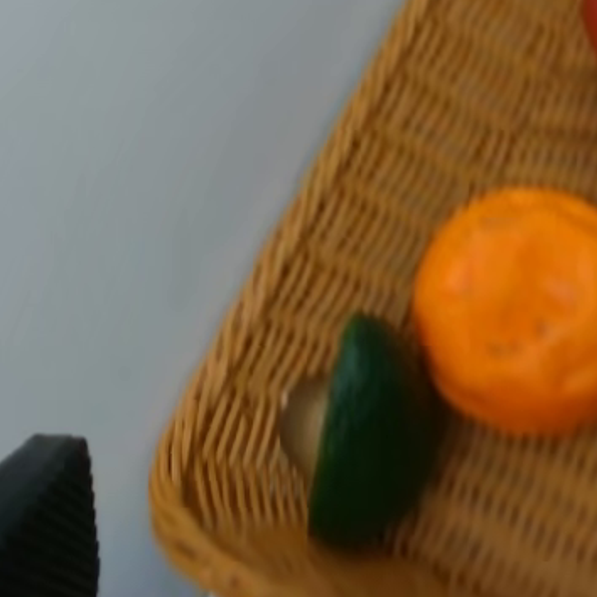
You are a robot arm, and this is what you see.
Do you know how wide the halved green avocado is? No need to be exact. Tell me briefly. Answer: The halved green avocado measures 48 mm across.
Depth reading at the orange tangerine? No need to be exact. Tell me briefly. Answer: In this image, the depth of the orange tangerine is roughly 284 mm.
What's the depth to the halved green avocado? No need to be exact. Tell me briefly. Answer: Looking through the camera, the halved green avocado is about 279 mm away.
